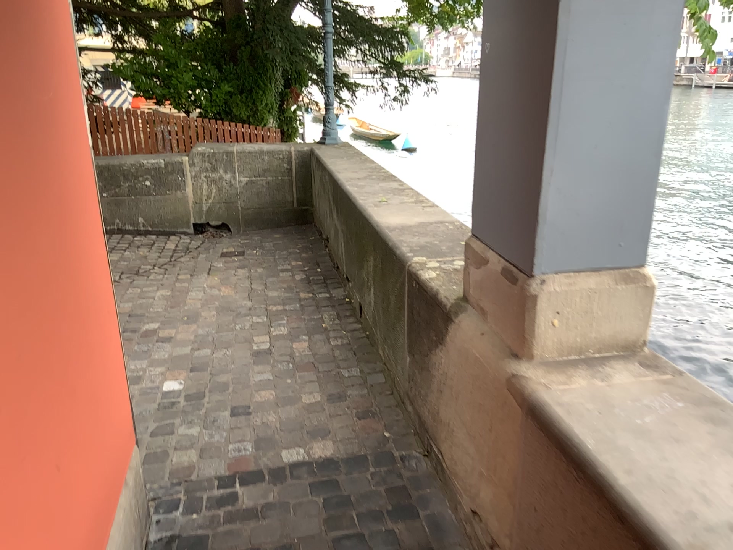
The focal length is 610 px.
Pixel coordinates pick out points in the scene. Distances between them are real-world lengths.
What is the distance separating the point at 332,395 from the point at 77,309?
155 centimetres

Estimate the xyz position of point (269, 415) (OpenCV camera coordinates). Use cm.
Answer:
(-39, 60, 262)

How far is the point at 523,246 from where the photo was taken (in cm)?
154

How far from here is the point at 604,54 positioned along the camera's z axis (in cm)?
135

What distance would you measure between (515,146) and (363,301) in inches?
81.4

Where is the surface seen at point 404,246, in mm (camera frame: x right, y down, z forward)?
(184, -123, 2594)

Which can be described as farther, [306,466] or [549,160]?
[306,466]

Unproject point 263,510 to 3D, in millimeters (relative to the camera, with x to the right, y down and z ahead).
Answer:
(-323, 780, 2035)

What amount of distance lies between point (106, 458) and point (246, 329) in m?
1.99

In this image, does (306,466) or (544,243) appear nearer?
(544,243)

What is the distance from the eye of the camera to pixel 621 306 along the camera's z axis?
1553mm

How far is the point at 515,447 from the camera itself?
4.81ft

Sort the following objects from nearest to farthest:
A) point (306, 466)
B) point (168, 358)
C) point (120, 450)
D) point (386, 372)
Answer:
point (120, 450) → point (306, 466) → point (386, 372) → point (168, 358)

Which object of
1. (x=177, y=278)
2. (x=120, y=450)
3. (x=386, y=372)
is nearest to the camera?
(x=120, y=450)

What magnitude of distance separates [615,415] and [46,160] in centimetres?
131

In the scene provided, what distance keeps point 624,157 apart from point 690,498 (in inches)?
30.3

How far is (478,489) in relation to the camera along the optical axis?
1.80 m

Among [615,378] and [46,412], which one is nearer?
[46,412]

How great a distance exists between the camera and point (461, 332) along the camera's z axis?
1.88 metres

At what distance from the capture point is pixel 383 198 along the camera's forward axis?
3568 mm

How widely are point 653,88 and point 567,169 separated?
26 centimetres

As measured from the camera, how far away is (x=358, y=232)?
11.7 ft

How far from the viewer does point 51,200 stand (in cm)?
128
